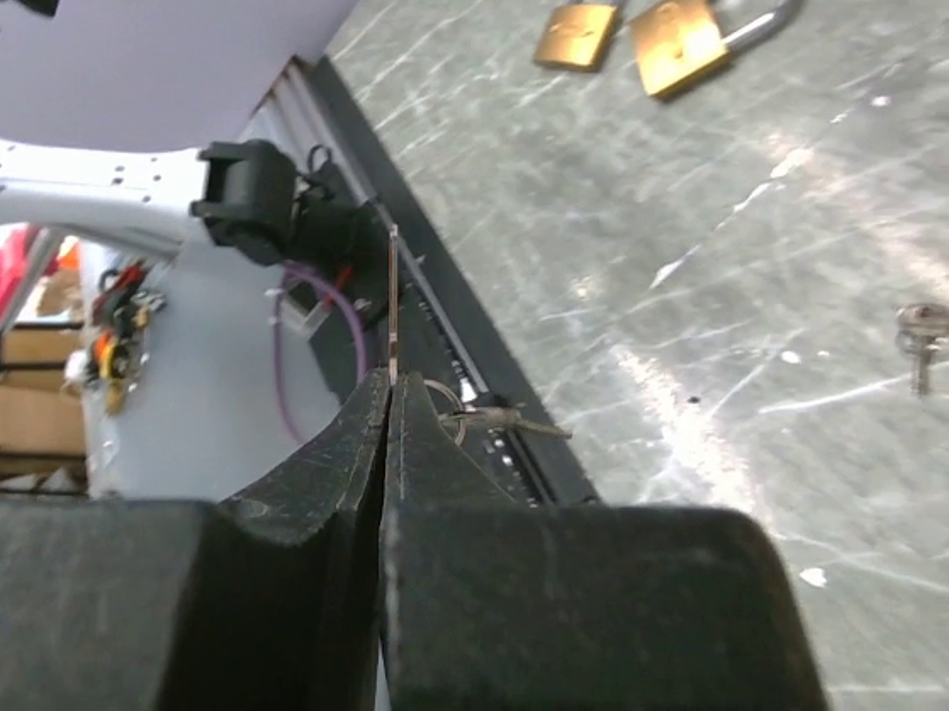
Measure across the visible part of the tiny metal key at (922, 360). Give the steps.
True size ≈ 4.4 cm
Edge pixels: (922, 302), (922, 396)
Size in the image = 396 - 302 = 94 px
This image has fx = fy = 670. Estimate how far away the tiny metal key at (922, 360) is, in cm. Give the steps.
Depth = focal length · true size / size in the image = 670 · 4.4 / 94 = 31.4 cm
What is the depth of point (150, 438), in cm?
81.2
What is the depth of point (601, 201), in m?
0.452
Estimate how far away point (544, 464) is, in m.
0.435
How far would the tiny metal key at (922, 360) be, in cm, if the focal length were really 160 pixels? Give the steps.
Depth = focal length · true size / size in the image = 160 · 4.4 / 94 = 7.5 cm
